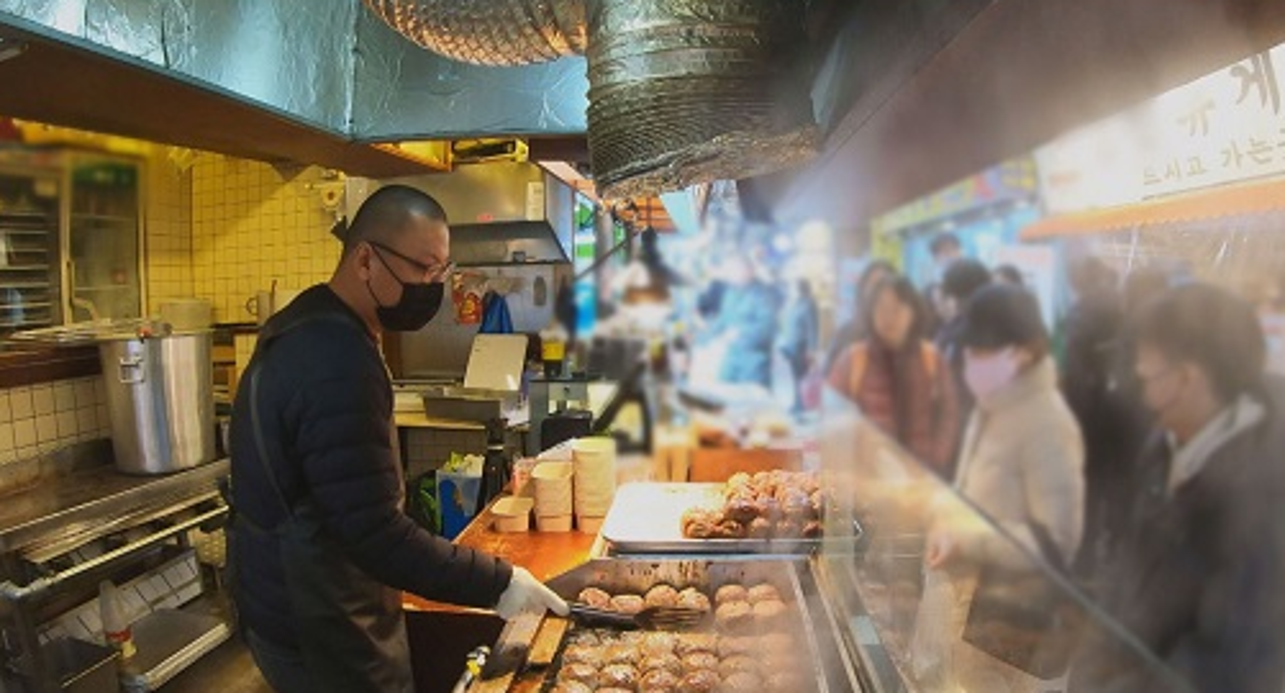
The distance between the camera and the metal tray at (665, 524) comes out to 176 cm.
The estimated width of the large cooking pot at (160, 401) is 31 cm.
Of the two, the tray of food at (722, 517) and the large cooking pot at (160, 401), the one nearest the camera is the tray of food.
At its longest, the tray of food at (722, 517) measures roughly 53 cm.
